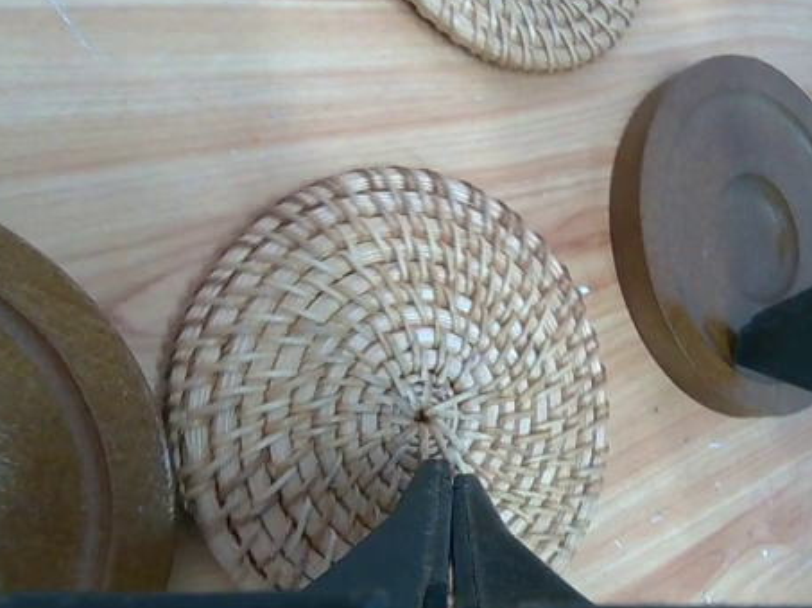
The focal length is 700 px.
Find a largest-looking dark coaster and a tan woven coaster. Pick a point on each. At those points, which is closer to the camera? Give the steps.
Largest-looking dark coaster: pixel (735, 210), depth ≈ 20.8 cm
Tan woven coaster: pixel (389, 323), depth ≈ 15.0 cm
Comparison: 15.0 < 20.8
Answer: tan woven coaster
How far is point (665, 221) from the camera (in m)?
0.192
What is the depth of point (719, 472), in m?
0.210
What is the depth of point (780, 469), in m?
0.225
